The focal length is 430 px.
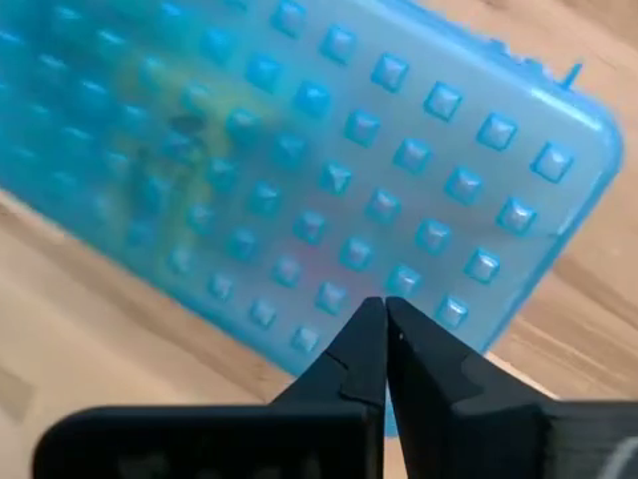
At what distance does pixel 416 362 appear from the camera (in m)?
0.07

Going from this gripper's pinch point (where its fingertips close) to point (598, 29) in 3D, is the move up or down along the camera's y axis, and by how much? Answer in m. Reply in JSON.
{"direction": "up", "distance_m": 0.097}

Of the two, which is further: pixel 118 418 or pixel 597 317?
pixel 597 317

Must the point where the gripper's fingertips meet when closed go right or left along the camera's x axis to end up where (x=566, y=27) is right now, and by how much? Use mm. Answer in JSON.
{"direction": "right", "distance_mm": 75}

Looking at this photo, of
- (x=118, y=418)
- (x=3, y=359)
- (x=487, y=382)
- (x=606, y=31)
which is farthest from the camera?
(x=3, y=359)

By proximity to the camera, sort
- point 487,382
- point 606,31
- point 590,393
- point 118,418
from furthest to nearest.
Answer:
point 590,393 → point 606,31 → point 487,382 → point 118,418

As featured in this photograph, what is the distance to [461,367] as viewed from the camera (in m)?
0.07

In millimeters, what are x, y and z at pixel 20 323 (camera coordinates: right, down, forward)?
(-175, 50, 264)

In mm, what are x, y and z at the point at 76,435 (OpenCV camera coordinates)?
(-20, 16, 36)

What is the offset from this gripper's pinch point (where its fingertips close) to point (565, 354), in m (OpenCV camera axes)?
(0.088, 0.030, 0.070)

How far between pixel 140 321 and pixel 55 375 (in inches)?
2.95

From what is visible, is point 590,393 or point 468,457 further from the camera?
point 590,393

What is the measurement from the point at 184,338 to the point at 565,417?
0.726ft

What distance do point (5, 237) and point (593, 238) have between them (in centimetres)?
30.1

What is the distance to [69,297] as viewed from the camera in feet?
0.82

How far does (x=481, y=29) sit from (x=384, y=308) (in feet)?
0.42

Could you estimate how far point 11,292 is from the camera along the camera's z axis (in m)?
0.26

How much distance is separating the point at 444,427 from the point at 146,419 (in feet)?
0.14

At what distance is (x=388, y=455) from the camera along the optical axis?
0.21 meters

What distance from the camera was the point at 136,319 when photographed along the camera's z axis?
9.41 inches

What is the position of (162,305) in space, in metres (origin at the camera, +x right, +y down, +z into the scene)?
(-0.081, 0.035, 0.232)

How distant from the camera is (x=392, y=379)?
0.09m

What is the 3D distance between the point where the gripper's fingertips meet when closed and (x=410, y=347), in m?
0.03

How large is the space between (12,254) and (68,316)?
4.8 cm

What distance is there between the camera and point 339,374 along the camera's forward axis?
0.07 m

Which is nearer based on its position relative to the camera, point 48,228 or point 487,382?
point 487,382

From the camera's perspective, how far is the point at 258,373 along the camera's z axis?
0.22 meters
